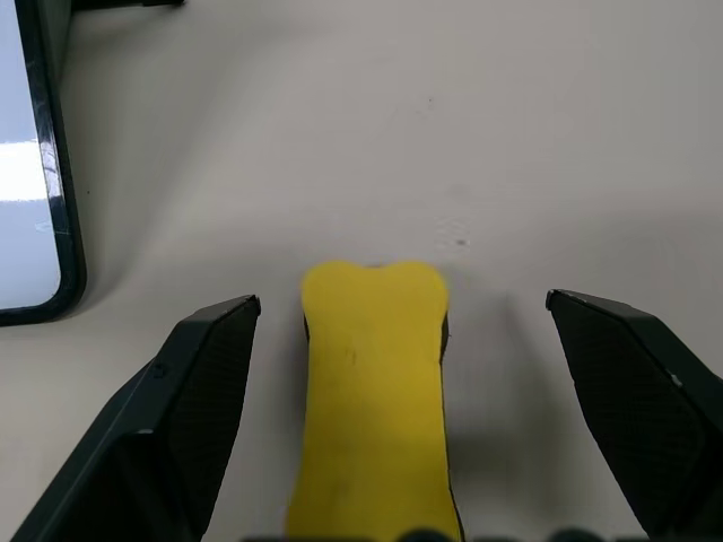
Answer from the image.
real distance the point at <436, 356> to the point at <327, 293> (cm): 2.8
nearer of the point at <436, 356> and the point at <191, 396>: point at <191, 396>
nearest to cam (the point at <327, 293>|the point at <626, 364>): point at <626, 364>
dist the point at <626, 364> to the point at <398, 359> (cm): 4.2
